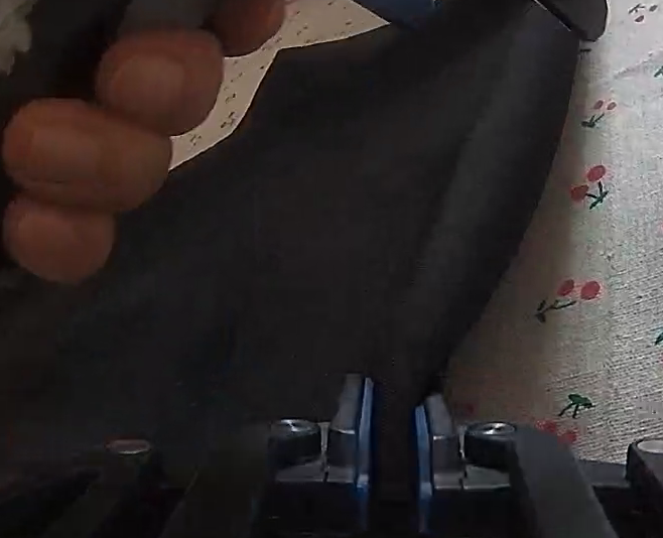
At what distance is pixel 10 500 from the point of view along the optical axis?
0.077 m

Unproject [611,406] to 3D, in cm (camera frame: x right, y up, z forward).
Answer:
(6.1, -3.1, 15.7)

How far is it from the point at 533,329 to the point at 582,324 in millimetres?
15

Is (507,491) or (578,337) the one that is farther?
(578,337)

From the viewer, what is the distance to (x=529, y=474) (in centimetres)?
8.4

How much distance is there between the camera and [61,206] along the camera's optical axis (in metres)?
0.123

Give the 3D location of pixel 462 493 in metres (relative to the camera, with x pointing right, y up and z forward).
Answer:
(0.017, -0.029, 0.093)

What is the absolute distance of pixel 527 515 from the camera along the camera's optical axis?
75mm

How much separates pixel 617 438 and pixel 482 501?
7.2 centimetres

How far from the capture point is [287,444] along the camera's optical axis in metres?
0.099

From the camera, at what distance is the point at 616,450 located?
14.9cm

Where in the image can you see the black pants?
[330,218]

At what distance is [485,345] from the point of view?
196 millimetres

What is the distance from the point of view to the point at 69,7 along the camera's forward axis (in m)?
0.111

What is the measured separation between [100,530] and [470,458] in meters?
0.051

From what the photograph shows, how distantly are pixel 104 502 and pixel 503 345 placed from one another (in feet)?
0.441

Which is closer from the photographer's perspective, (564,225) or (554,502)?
(554,502)
